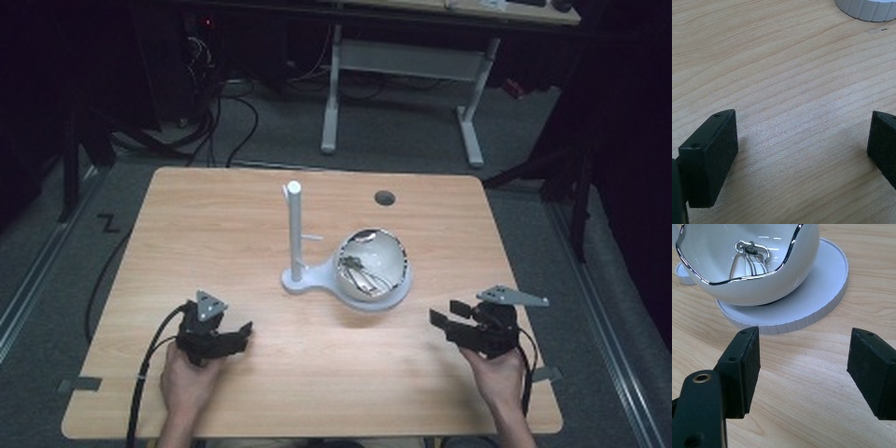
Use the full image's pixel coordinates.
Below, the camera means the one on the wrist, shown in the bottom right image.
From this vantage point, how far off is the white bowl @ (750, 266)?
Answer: 212 millimeters.
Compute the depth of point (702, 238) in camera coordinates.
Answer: 223 millimeters.
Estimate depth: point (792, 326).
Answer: 209 millimeters.
